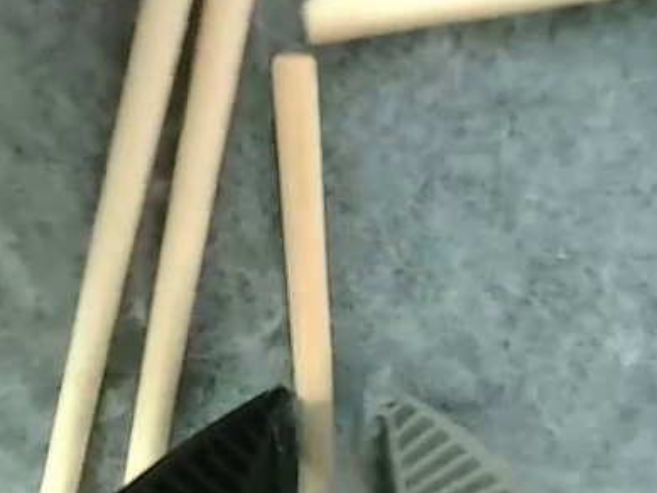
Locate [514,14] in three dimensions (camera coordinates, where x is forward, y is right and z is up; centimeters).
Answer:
(9.8, 2.3, 2.9)

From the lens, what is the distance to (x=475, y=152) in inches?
4.09

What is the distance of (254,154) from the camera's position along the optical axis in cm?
10.6

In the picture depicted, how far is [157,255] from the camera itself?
112 millimetres

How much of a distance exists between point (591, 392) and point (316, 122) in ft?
0.192

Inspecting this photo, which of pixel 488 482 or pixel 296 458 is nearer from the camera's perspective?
pixel 488 482

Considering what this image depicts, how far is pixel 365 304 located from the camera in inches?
4.43

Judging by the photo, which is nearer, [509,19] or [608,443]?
[509,19]

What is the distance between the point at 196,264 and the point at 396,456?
0.039 meters

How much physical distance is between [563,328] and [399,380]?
0.026 m

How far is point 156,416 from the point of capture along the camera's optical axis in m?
0.118

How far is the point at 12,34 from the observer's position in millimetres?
102

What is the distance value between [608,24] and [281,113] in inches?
1.68

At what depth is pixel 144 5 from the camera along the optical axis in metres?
0.096

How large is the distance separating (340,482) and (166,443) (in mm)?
29

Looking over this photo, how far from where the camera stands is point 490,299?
11.1cm

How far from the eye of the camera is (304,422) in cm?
11.9

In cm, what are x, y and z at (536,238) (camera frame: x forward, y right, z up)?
(10.7, 2.9, 0.1)

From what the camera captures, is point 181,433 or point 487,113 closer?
point 487,113

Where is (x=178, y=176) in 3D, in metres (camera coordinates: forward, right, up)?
(0.105, -0.021, 0.010)

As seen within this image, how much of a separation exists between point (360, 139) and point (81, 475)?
0.242 ft
